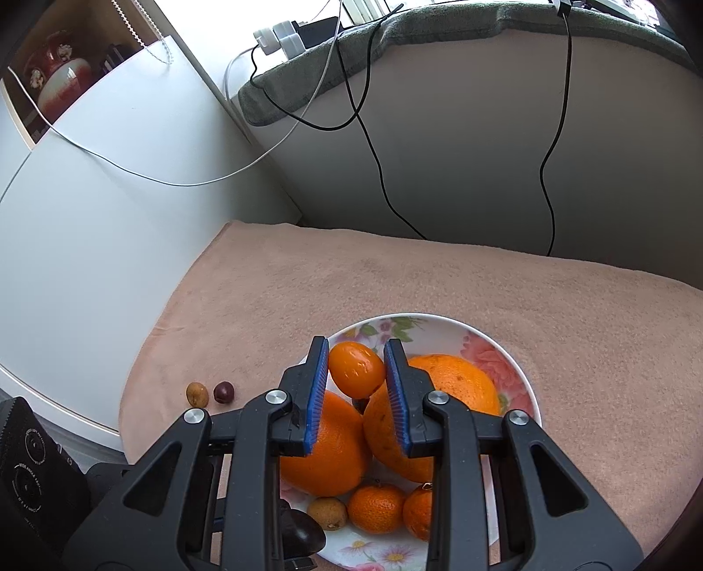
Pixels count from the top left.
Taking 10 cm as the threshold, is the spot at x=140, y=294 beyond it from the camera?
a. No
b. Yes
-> b. Yes
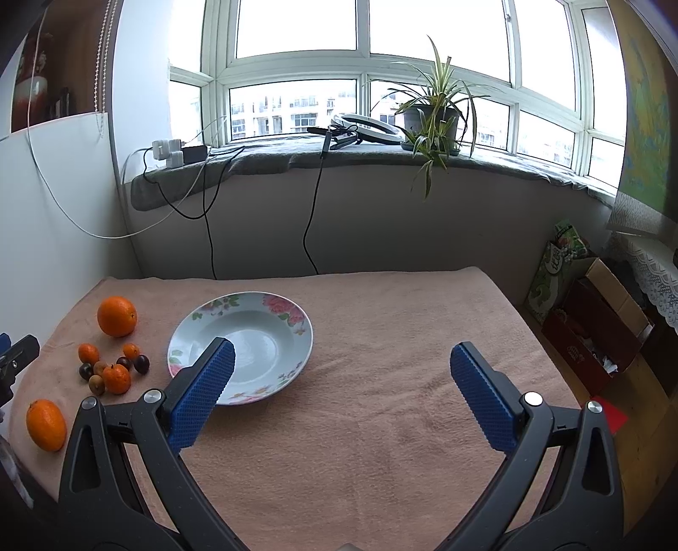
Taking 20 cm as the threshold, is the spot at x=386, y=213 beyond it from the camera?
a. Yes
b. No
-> a. Yes
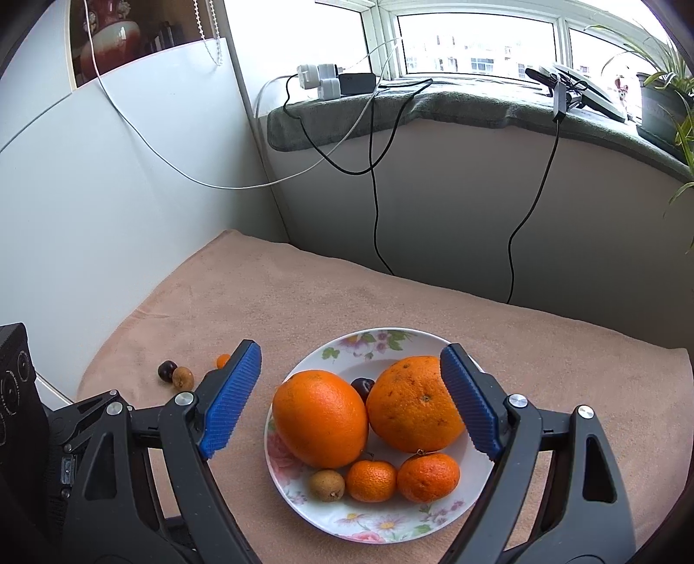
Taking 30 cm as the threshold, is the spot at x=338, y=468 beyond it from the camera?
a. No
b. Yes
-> a. No
